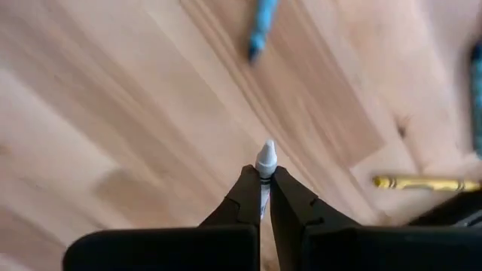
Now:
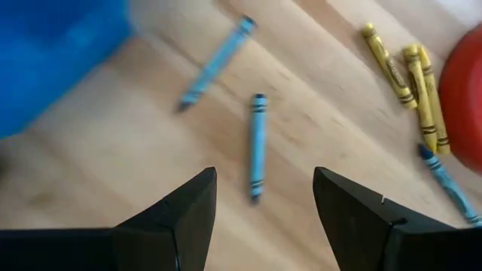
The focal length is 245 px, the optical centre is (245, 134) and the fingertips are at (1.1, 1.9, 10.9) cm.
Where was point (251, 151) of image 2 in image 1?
out of view
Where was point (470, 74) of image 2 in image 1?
out of view
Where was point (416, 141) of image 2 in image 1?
[476, 39]
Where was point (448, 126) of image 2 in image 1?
out of view
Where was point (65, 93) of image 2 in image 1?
out of view
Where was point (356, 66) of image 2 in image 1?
out of view
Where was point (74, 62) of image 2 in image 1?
out of view
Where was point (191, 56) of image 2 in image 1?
out of view
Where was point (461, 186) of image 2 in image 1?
out of view
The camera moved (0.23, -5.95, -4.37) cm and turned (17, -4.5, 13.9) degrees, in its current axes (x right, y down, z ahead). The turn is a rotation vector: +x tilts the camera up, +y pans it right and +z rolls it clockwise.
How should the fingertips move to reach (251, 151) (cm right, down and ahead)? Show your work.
In image 1: out of view, so can't triangulate
Depth ≈ 20.4 cm
Right of the camera = (x − centre x) × depth ÷ focal length = (251 − 245) × 20.4 ÷ 245 = 0.5 cm
Down from the camera = (y − centre y) × depth ÷ focal length = (151 − 134) × 20.4 ÷ 245 = 1.4 cm
From the fingertips = (right, down, depth) − fingertips = (0.5, 1.4, 20.4) − (1.1, 1.9, 10.9) = (-0.6, -0.5, 9.5) cm
Between the fingers? no
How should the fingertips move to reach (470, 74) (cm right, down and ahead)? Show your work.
In image 1: out of view, so can't triangulate
Depth ≈ 18.7 cm
Right of the camera ≈ 17.3 cm
Down from the camera ≈ -4.7 cm
From the fingertips = (right, down, depth) − fingertips = (17.3, -4.7, 18.7) − (1.1, 1.9, 10.9) = (16.2, -6.6, 7.8) cm
Between the fingers? no
